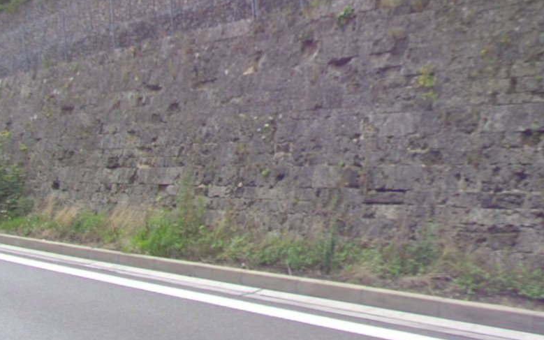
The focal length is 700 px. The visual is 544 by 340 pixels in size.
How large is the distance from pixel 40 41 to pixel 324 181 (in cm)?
1410

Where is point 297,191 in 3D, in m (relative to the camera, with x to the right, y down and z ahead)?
(0.38, 0.30, 9.89)

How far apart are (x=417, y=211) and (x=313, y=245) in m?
1.53

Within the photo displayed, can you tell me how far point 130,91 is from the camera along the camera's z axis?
14187 millimetres

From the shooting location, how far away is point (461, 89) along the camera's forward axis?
27.0ft

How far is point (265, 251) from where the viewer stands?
31.3 ft

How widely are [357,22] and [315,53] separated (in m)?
0.87

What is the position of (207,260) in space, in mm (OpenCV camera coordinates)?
(-902, 1262, 10164)

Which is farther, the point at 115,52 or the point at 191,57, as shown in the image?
the point at 115,52

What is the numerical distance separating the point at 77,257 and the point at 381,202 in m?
5.82

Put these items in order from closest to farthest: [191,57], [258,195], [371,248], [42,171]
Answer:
1. [371,248]
2. [258,195]
3. [191,57]
4. [42,171]

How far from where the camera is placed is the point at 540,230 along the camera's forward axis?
7.10 meters

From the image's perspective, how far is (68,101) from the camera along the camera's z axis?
53.5 ft

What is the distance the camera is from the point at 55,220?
15097mm

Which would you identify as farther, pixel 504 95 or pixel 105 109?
pixel 105 109

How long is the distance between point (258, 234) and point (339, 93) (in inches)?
91.4

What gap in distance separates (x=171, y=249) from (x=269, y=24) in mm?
3818

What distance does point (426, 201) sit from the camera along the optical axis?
8.23 metres

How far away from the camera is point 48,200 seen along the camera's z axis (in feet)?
51.6

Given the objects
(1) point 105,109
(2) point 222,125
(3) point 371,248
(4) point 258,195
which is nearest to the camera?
(3) point 371,248

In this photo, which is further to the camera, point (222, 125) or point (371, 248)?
point (222, 125)

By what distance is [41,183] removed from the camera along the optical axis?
641 inches

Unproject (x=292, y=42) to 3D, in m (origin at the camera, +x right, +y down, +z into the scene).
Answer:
(0.33, -1.92, 10.80)
